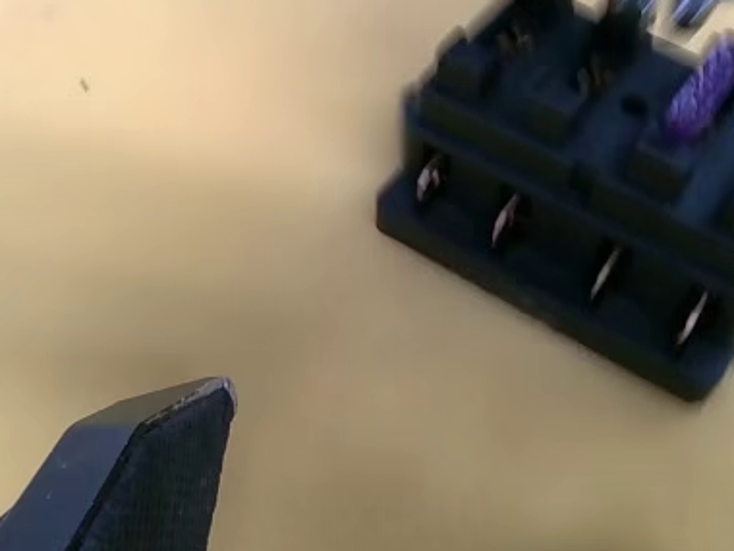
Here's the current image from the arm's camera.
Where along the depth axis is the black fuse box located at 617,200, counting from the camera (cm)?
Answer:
11.6 centimeters
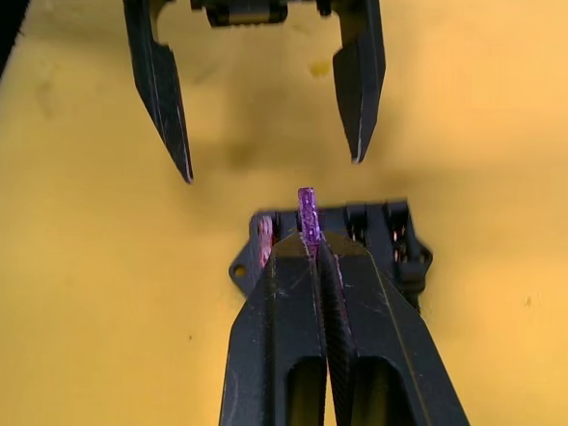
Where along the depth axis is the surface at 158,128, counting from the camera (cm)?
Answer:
15.1 centimeters
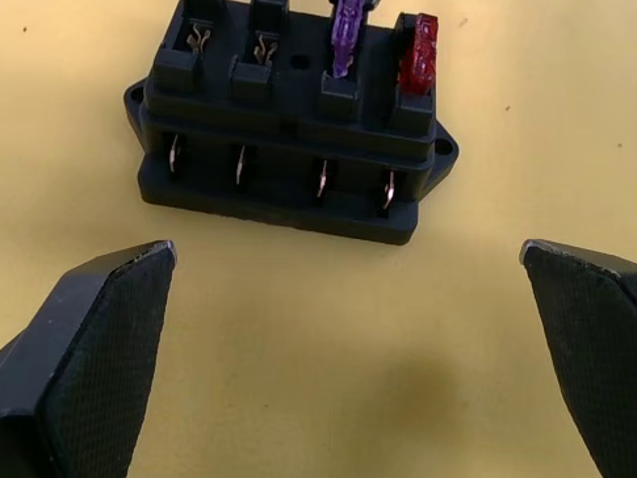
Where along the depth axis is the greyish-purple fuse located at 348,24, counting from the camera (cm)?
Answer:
10.8 centimeters
